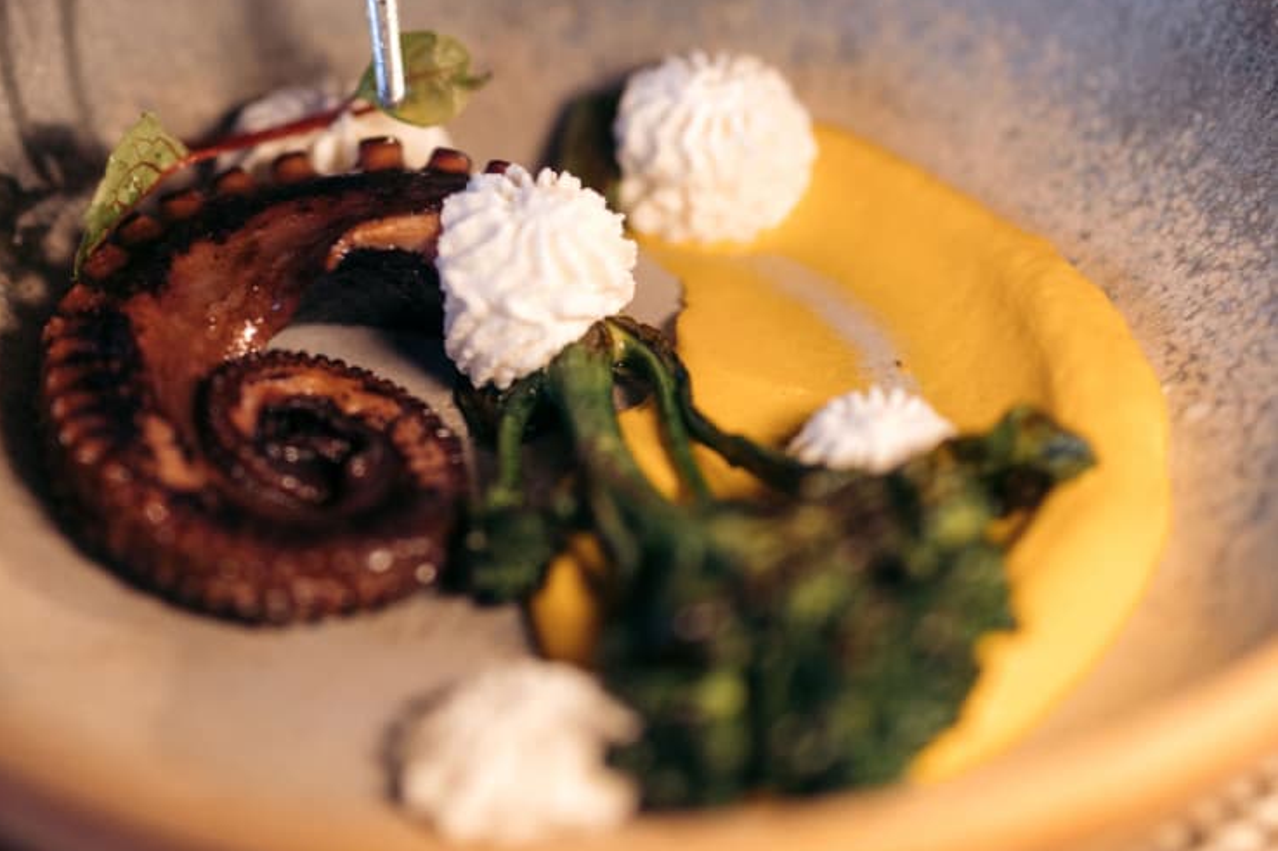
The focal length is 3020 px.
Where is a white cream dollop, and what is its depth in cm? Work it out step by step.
Position in the image: (517, 756)
Edge pixels: (397, 768), (639, 732)
Apparent size = sqrt((639 - 397)^2 + (768 - 732)^2) = 245 px
Physical size ≈ 2.7 cm
Distance from the camera = focal length * physical size / apparent size = 3020 * 2.7 / 245 = 33.3 cm
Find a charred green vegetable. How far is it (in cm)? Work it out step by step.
Position in the image: (758, 574)
Edge pixels: (482, 491), (1011, 624)
Apparent size = sqrt((1011 - 482)^2 + (624 - 491)^2) = 545 px
Physical size ≈ 6.3 cm
Distance from the camera = focal length * physical size / apparent size = 3020 * 6.3 / 545 = 34.9 cm
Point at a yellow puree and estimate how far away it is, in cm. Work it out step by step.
Position in the image: (963, 364)
Edge pixels: (763, 238), (1133, 602)
Apparent size = sqrt((1133 - 763)^2 + (602 - 238)^2) = 519 px
Physical size ≈ 7.2 cm
Distance from the camera = focal length * physical size / apparent size = 3020 * 7.2 / 519 = 41.9 cm
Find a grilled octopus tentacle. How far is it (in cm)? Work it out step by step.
Position in the image: (245, 411)
Edge pixels: (248, 175), (254, 619)
Apparent size = sqrt((254 - 248)^2 + (619 - 175)^2) = 444 px
Physical size ≈ 5.8 cm
Distance from the camera = focal length * physical size / apparent size = 3020 * 5.8 / 444 = 39.5 cm
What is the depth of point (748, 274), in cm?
44.4
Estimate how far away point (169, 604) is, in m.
0.37
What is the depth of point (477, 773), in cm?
33.5
